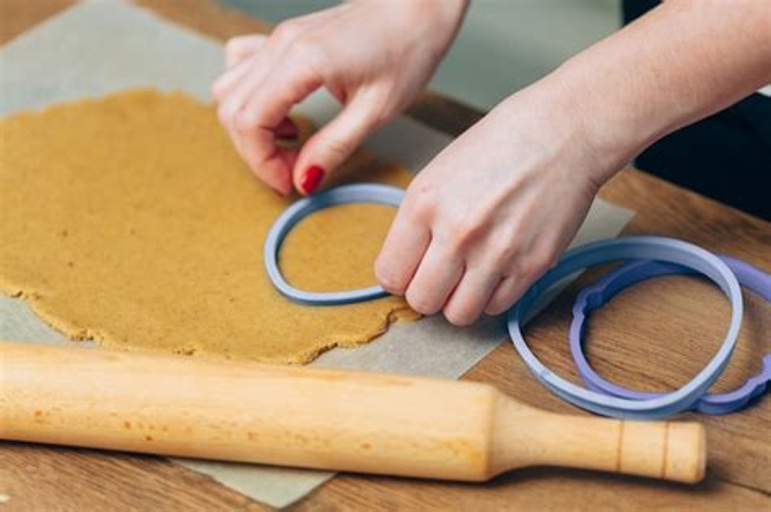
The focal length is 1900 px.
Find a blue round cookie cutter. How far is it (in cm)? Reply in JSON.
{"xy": [631, 254], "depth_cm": 84.9}
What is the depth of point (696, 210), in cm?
88.1
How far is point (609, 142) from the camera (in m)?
0.788
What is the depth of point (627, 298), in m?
0.839
